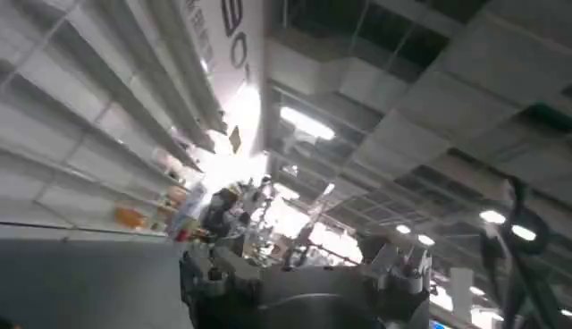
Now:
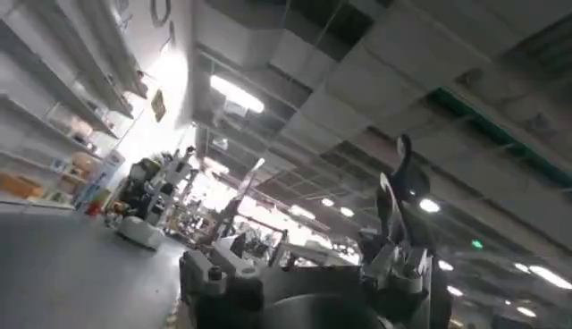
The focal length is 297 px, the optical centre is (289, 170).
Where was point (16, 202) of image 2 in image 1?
[127, 232]
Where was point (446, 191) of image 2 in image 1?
[553, 218]
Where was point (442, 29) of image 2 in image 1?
[537, 39]
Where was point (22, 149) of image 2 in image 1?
[131, 187]
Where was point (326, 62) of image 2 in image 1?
[398, 85]
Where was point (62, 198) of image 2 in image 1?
[158, 227]
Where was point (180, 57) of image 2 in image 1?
[254, 93]
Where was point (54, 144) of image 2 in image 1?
[154, 180]
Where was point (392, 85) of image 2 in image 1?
[476, 104]
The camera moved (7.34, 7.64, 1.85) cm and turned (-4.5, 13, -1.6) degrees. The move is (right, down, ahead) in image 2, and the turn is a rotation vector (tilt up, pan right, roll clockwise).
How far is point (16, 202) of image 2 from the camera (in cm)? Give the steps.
Match in image 1: (127, 232)
Lens distortion: small
With the camera's turn undone = (127, 232) rotated by (4.5, -13, 1.6) degrees = (27, 210)
Disparity in x = 27 − 16 = 11 px
Pixels from centre = 27 − 289 = -262 px
Depth = (focal length × move right − pixels from centre × move ahead) ÷ disparity = (297 × 7.34 − (-262) × 1.85) ÷ 11 = (2179.98 − (-484.7)) ÷ 11 = 2664.68 ÷ 11 = 242.2 cm
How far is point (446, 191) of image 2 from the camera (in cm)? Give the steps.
Match in image 1: (553, 218)
Lens distortion: small
With the camera's turn undone = (553, 218) rotated by (4.5, -13, 1.6) degrees = (449, 194)
Disparity in x = 449 − 446 = 3 px, too small to triangulate
Depth ≈ 588.3 cm
